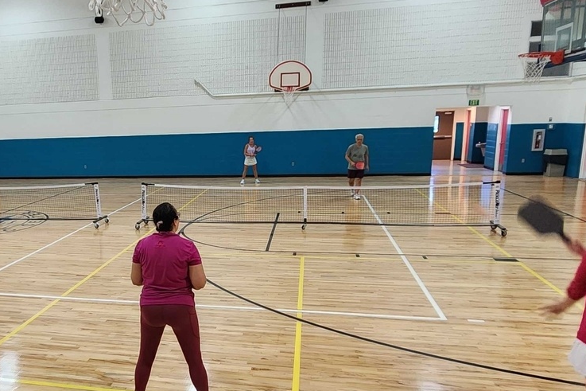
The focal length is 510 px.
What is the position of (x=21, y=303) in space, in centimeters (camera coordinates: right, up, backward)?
(-391, -155, -677)

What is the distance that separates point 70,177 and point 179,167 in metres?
5.47

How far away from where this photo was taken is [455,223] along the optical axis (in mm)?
12632

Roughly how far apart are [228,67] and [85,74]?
21.3ft

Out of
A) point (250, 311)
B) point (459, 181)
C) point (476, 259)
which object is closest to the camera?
point (250, 311)

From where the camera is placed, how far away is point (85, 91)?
870 inches

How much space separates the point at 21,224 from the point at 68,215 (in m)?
1.53

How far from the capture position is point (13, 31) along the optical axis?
2191 cm

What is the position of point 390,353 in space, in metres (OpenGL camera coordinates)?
(1.04, -1.73, -5.61)

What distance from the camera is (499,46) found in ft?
68.0

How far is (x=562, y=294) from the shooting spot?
7.70m

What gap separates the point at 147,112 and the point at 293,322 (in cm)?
1767

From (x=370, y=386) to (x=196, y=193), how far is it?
13.9m

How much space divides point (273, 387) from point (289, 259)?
4.55 meters

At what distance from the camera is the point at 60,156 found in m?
22.6

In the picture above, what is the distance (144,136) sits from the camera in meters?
22.2

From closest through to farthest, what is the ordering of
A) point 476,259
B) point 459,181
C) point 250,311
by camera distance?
point 250,311, point 476,259, point 459,181

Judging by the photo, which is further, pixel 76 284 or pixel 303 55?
pixel 303 55

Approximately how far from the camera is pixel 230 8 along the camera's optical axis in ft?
69.5

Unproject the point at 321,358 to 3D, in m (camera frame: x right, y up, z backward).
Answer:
(0.30, -1.75, -5.43)

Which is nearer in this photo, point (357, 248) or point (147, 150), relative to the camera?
point (357, 248)

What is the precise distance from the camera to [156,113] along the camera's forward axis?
21989 millimetres

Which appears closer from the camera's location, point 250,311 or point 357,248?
point 250,311
